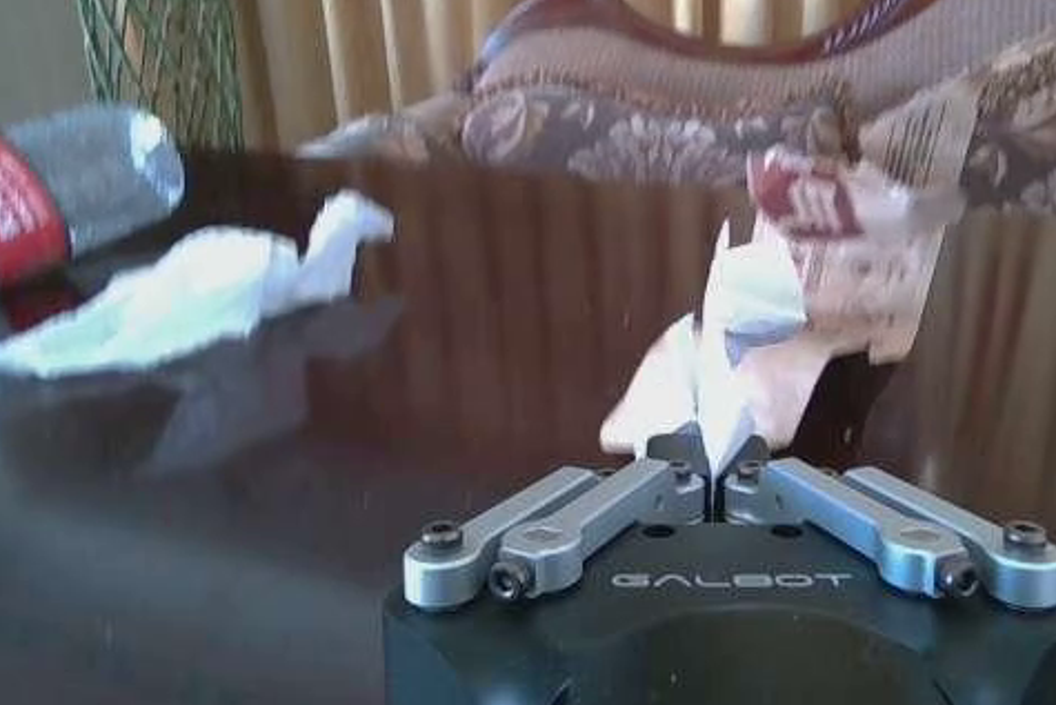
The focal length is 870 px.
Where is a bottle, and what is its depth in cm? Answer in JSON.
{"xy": [63, 185], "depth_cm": 39.2}
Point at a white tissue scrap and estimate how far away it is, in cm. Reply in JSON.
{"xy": [221, 281], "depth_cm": 32.3}
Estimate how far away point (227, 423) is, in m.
0.29
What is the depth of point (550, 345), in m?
0.33
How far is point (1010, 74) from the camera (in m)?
1.30
